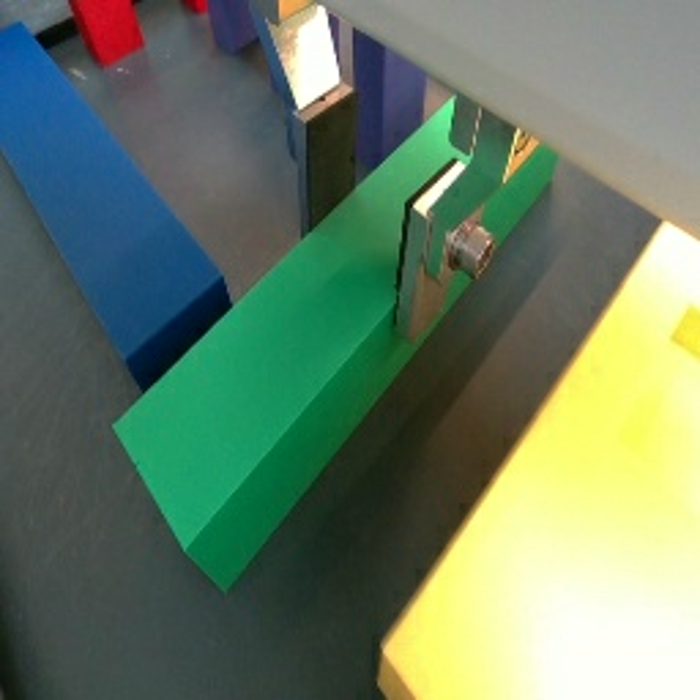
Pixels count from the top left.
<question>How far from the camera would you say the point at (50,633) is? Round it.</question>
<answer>13 cm</answer>
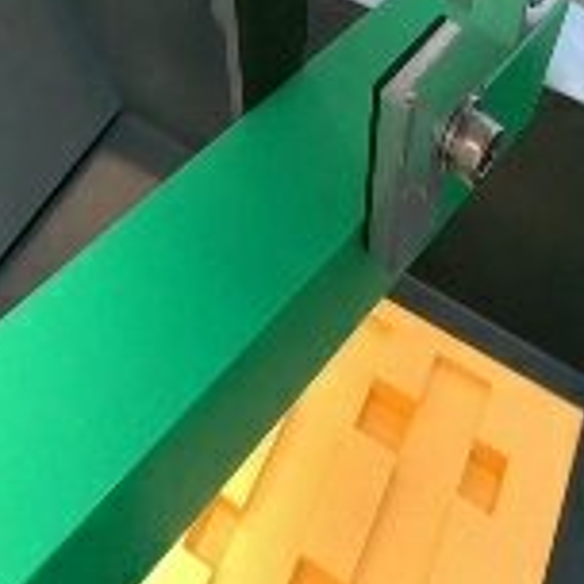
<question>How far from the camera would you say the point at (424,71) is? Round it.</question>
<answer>11 cm</answer>
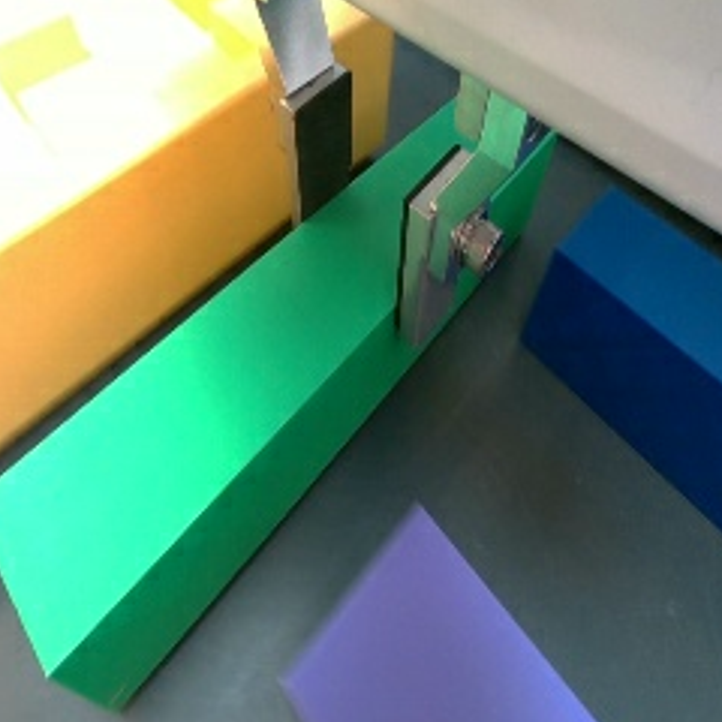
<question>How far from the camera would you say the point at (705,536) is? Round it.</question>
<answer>15 cm</answer>
